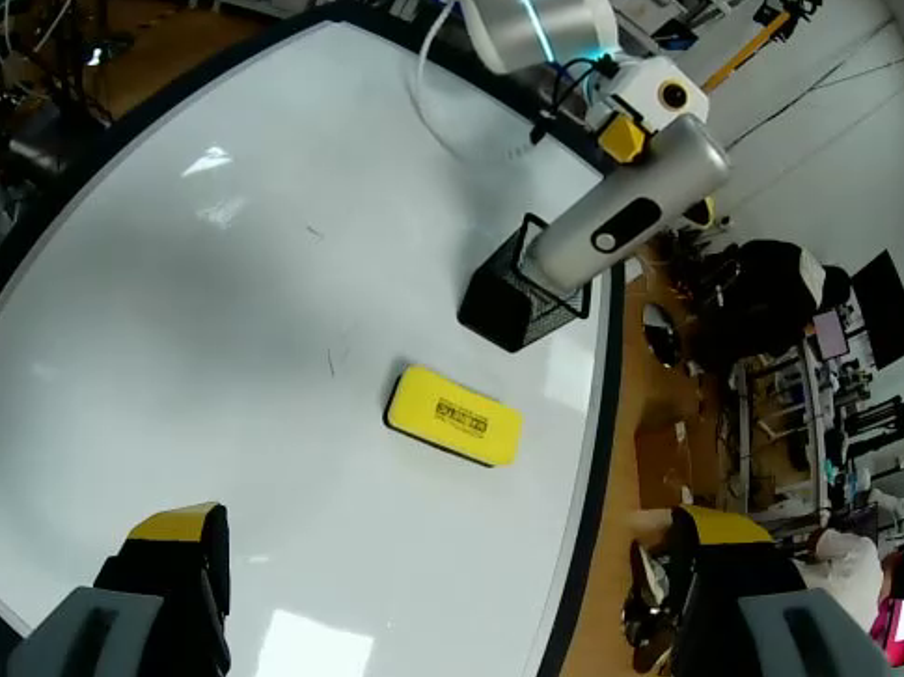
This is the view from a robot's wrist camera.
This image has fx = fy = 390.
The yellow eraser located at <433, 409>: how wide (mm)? About 51 millimeters.
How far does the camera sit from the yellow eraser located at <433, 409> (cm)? About 29.6 centimeters.
